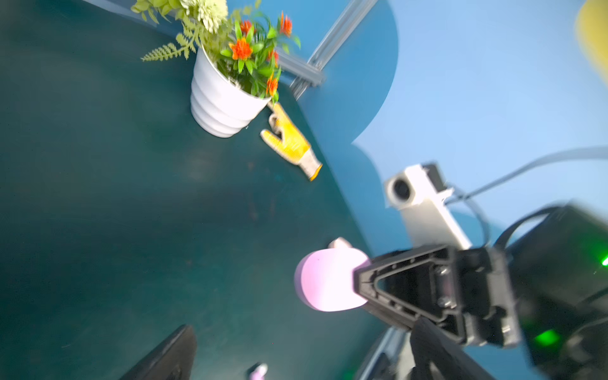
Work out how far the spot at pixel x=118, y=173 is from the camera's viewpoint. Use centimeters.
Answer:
27.6 centimeters
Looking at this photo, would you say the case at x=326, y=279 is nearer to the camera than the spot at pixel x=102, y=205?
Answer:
yes
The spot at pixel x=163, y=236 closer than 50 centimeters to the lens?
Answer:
yes
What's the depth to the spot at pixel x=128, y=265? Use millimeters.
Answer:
245 millimeters
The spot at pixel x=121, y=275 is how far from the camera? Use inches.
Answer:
9.4 inches
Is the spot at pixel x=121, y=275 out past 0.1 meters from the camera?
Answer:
yes
